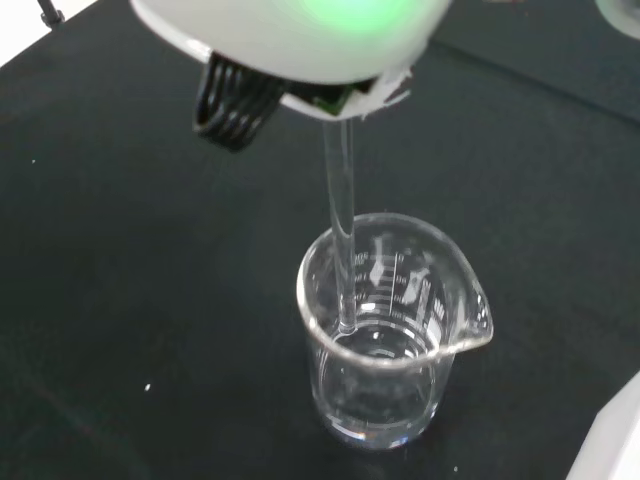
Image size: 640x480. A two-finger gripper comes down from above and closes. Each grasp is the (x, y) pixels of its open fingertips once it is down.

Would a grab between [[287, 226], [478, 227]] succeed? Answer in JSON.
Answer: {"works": false, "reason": "slips"}

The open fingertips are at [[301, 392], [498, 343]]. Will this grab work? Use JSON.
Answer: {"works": true}

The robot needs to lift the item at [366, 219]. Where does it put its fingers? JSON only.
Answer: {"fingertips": [[284, 308], [501, 335]]}

